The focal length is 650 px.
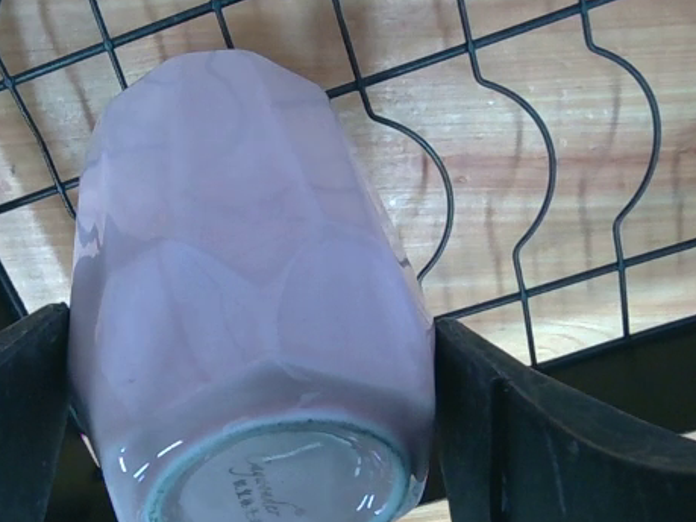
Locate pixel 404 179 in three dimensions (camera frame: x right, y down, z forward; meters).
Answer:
(0.020, -0.030, 0.245)

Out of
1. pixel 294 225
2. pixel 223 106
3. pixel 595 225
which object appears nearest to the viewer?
pixel 294 225

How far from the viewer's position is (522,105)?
0.239m

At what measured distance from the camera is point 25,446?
11.3 centimetres

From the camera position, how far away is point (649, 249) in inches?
10.55

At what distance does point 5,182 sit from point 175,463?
6.86 inches

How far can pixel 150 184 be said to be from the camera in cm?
12.7

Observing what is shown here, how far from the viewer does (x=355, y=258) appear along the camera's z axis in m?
0.118

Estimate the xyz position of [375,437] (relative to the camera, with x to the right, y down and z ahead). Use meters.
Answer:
(0.004, 0.029, 0.108)

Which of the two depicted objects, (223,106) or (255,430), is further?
(223,106)

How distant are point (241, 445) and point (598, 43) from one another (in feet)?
0.642

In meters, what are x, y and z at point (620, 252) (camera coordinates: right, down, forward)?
(0.106, -0.003, 0.267)

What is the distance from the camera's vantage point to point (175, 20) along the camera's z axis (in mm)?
212

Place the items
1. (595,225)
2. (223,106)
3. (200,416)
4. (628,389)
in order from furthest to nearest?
(595,225) > (628,389) > (223,106) > (200,416)

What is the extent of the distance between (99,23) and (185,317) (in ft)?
0.492

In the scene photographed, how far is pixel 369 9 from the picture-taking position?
8.63 inches

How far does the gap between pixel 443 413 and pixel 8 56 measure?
186mm

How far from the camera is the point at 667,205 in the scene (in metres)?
0.261

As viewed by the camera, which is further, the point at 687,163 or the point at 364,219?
the point at 687,163

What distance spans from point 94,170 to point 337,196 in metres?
0.058

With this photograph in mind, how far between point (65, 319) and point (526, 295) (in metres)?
0.190

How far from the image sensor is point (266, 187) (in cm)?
12.6

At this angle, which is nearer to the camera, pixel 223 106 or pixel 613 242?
pixel 223 106
